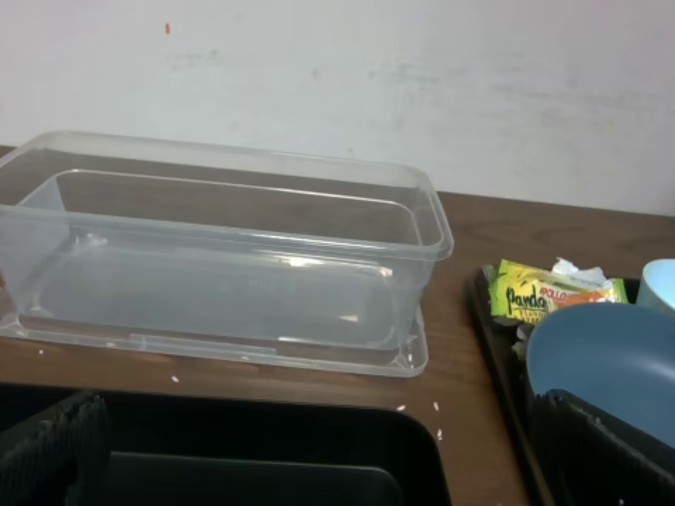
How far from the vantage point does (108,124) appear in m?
0.571

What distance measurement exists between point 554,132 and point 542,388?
396 mm

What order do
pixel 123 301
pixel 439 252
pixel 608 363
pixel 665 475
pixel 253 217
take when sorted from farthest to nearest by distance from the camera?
pixel 253 217
pixel 608 363
pixel 123 301
pixel 439 252
pixel 665 475

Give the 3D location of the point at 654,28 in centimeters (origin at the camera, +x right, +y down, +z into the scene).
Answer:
(35.7, -25.3, 52.5)

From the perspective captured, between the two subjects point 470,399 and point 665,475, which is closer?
point 665,475

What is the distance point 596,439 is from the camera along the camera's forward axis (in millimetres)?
77

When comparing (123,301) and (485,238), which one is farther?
(485,238)

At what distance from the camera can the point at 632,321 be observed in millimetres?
343

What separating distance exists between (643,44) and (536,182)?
189mm

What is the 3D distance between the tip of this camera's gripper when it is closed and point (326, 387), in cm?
22.6

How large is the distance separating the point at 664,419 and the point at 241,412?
0.944 feet

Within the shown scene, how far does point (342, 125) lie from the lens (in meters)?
0.577

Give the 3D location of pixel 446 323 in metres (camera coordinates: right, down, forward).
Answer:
(0.091, 0.060, 0.388)

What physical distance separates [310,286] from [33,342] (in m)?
0.202

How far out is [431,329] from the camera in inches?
14.88

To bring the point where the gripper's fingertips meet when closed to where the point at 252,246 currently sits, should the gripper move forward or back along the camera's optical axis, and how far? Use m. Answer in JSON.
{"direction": "forward", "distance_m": 0.185}

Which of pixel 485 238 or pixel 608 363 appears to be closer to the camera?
pixel 608 363

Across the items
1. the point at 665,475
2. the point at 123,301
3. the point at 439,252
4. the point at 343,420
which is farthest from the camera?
the point at 123,301

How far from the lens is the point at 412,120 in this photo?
0.575 m

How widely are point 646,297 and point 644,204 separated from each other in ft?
1.104

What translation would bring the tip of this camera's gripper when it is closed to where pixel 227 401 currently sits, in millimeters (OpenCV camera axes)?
(-53, 43, 141)

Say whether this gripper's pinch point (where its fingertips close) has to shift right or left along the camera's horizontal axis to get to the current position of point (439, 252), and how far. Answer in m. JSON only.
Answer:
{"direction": "right", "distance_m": 0.068}

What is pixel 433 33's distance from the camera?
1.713 ft

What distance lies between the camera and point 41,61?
53.0 cm

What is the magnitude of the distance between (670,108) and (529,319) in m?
0.419

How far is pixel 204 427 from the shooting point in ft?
0.801

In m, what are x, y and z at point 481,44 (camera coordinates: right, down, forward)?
(0.165, -0.240, 0.530)
